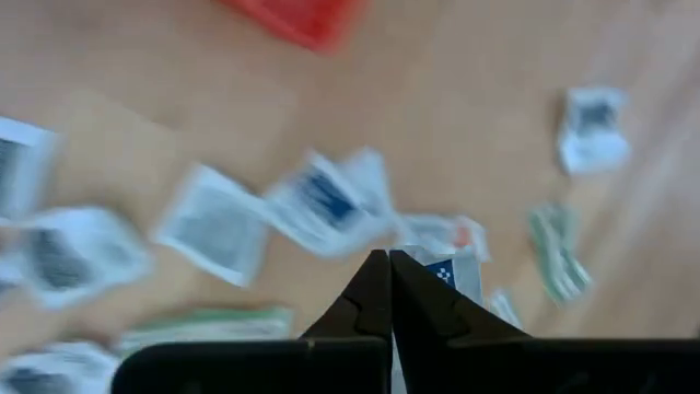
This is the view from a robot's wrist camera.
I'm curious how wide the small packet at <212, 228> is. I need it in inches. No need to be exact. Approximately 2 inches.
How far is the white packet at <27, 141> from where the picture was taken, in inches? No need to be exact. Depth: 6 inches.
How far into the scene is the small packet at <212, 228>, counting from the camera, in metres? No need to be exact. Depth: 0.19 metres.
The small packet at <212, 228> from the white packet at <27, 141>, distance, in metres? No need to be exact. roughly 0.09 metres
